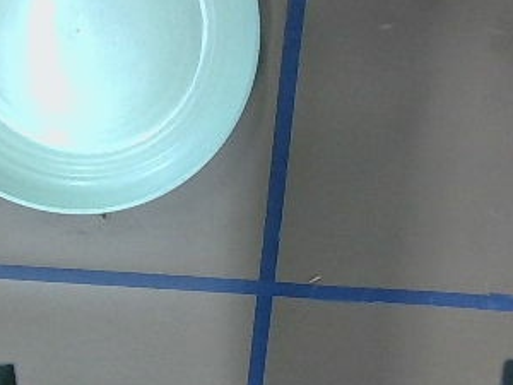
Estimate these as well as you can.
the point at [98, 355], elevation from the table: 0.0 centimeters
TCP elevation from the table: 30.3 centimeters
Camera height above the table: 44.0 centimeters
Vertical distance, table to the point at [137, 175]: 1.7 centimeters
